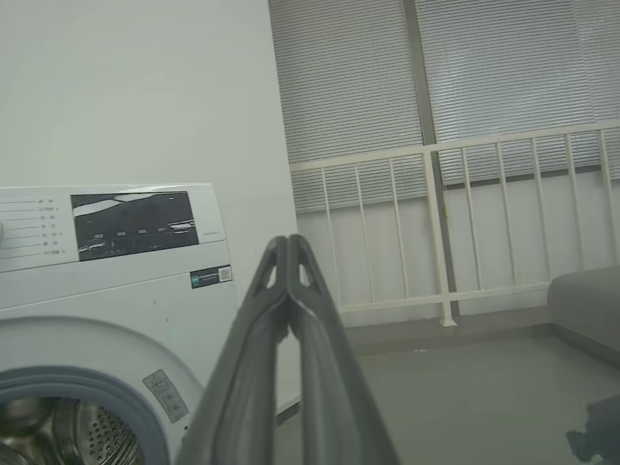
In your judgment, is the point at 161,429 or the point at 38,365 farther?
the point at 161,429

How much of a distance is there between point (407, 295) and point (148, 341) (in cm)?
171.3

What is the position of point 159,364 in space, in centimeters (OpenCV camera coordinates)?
(-19.1, 16.8, 39.8)

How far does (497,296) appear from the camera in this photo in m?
1.817

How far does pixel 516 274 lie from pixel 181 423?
6.147ft

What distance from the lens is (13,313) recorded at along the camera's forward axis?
304mm

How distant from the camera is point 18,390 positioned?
1.066 feet

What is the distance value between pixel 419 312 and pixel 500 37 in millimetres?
1546

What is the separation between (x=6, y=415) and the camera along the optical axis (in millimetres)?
346

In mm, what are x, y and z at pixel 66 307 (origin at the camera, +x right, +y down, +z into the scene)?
(-263, 81, 332)

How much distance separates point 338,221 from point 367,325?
2.175ft

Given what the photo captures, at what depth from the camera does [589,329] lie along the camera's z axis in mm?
1317

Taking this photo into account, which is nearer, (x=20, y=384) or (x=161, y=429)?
(x=20, y=384)

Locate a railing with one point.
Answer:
(440, 194)

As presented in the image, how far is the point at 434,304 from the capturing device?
6.227ft

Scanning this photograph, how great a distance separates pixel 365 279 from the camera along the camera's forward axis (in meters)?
1.899

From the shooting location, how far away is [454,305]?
6.153 ft
